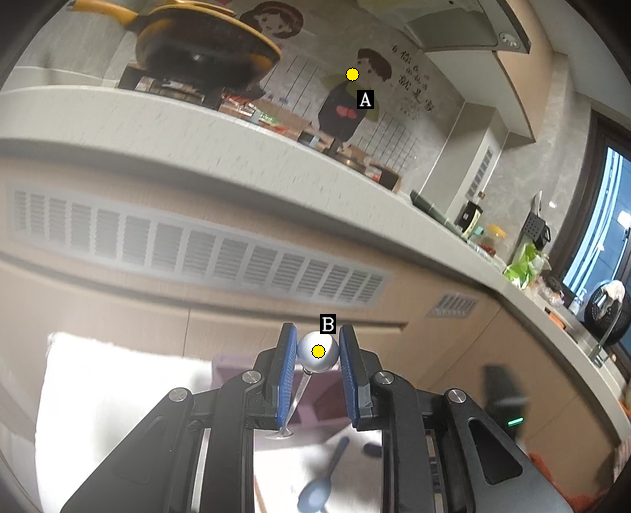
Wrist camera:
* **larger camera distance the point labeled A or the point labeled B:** the point labeled A
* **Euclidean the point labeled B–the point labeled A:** 35.8 inches
